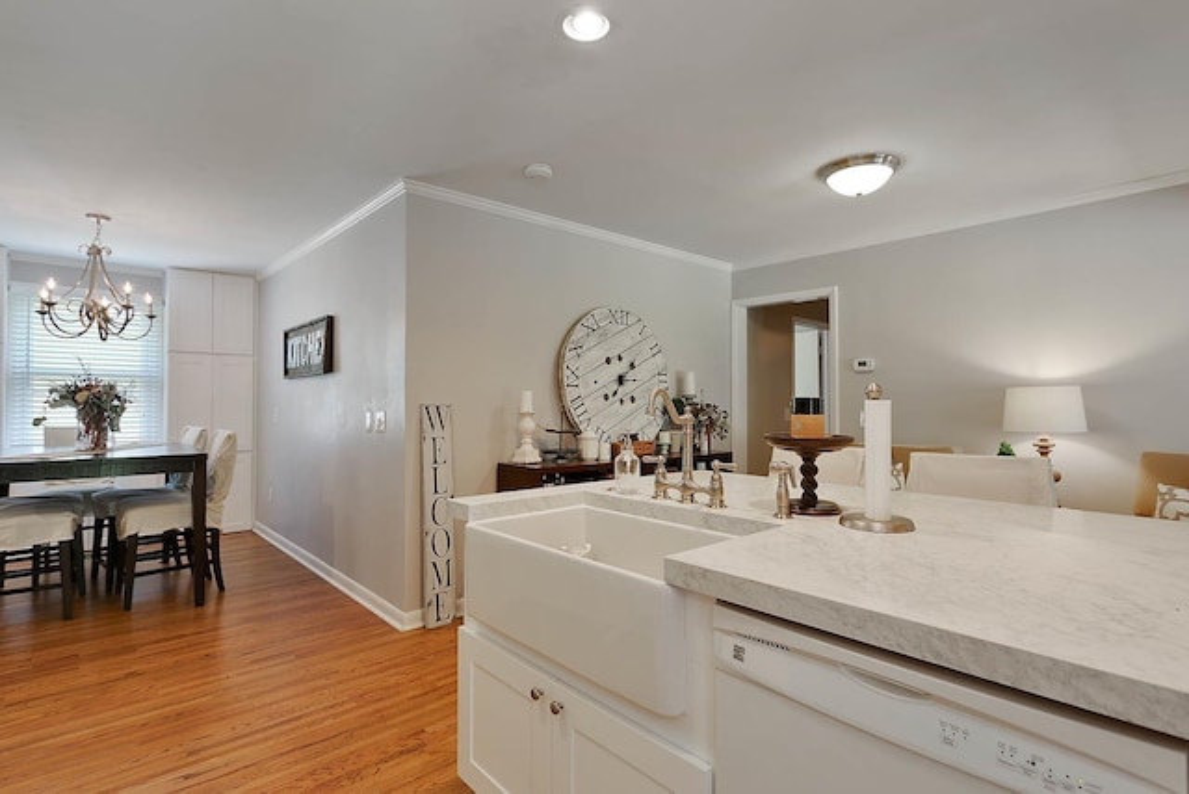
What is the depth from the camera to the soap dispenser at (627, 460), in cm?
201.0
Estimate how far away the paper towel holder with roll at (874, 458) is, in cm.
131.8
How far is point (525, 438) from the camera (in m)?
3.541
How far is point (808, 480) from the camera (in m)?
1.479
